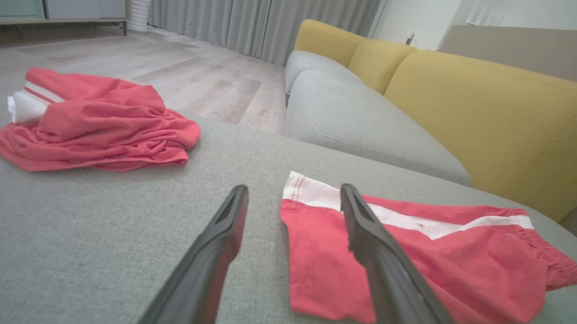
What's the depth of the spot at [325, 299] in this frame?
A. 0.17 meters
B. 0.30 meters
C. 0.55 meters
A. 0.17 meters
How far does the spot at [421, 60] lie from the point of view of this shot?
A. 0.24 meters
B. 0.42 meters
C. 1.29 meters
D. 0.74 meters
C. 1.29 meters
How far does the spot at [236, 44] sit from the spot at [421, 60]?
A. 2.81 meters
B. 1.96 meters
A. 2.81 meters
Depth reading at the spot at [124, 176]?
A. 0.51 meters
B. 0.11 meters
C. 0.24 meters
C. 0.24 meters
